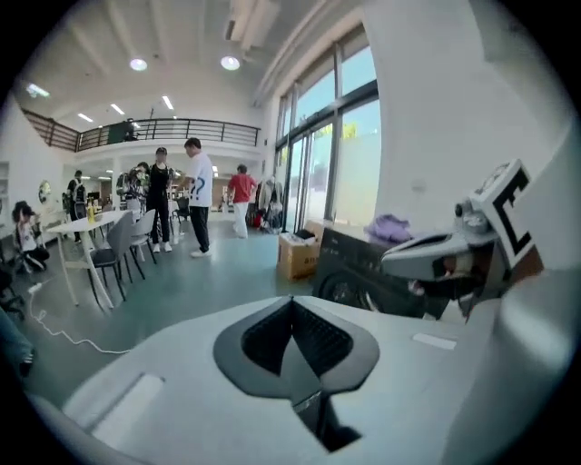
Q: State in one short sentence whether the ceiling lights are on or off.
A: The ceiling lights are on.
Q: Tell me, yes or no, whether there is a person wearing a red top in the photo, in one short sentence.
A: Yes, a person in a red top is in the background.
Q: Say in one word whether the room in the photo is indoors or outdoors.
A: Indoors
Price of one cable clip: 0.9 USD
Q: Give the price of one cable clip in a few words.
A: 0.9 USD
Q: Estimate depth: the cardboard box at (297, 256). (in m)
A: 1.56 m
